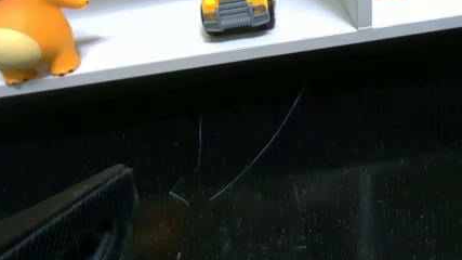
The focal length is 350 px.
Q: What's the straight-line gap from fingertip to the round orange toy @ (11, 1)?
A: 11.0 inches away.
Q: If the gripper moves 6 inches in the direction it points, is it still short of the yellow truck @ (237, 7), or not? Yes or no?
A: yes
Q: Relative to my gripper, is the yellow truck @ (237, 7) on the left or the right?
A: From what I can see, left.
